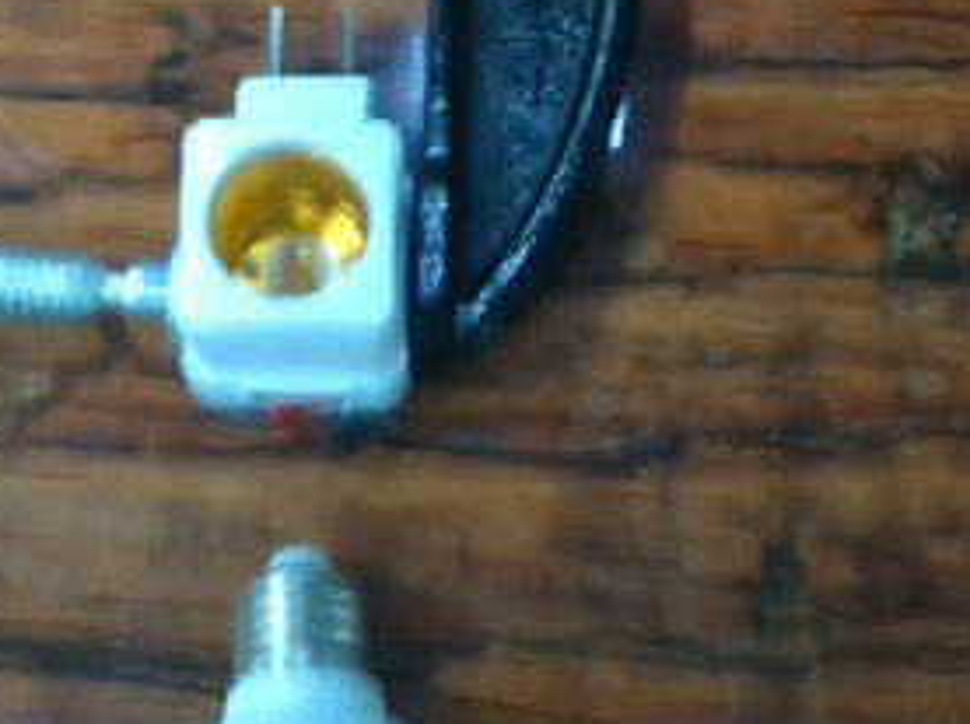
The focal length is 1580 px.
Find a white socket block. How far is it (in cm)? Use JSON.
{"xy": [278, 351], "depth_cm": 28.5}
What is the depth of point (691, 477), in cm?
31.6
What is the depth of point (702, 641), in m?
0.313
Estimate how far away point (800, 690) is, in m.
0.310
